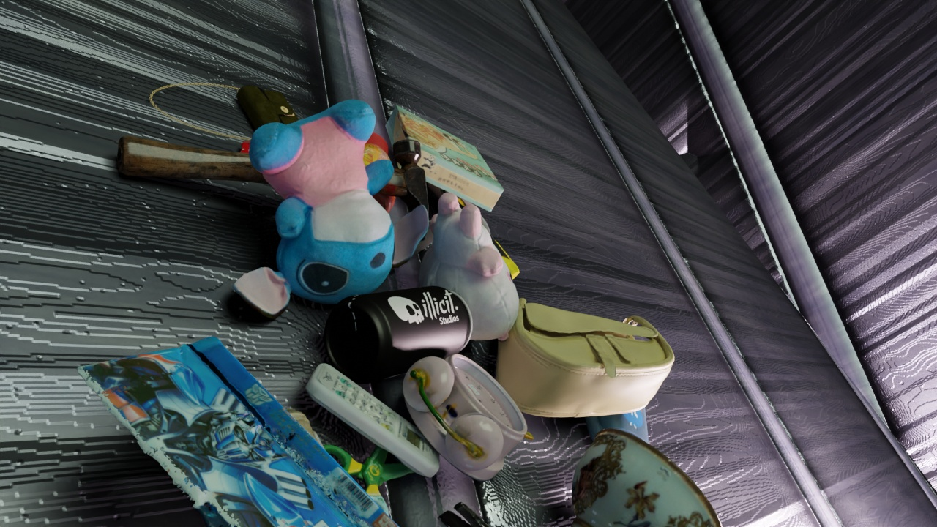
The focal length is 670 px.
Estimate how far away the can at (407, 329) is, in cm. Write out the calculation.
Opposite edges: (326, 348), (471, 315)
Physical span ≈ 14.4 cm
Span in the image = sqrt((471 - 326)^2 + (348 - 315)^2) = 149 px
Depth = focal length * physical span / span in the image = 670 * 14.4 / 149 = 64.8 cm
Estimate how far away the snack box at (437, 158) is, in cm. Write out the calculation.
Opposite edges: (387, 127), (503, 191)
Physical span ≈ 18.8 cm
Span in the image = sqrt((503 - 387)^2 + (191 - 127)^2) = 132 px
Depth = focal length * physical span / span in the image = 670 * 18.8 / 132 = 95.4 cm
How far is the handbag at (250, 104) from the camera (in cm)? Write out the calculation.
Opposite edges: (151, 106), (297, 115)
Physical span ≈ 16.1 cm
Span in the image = sqrt((297 - 151)^2 + (115 - 106)^2) = 146 px
Depth = focal length * physical span / span in the image = 670 * 16.1 / 146 = 73.9 cm
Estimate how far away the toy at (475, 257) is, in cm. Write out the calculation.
Opposite edges: (438, 200), (507, 336)
Physical span ≈ 16.9 cm
Span in the image = sqrt((507 - 438)^2 + (336 - 200)^2) = 153 px
Depth = focal length * physical span / span in the image = 670 * 16.9 / 153 = 74.0 cm
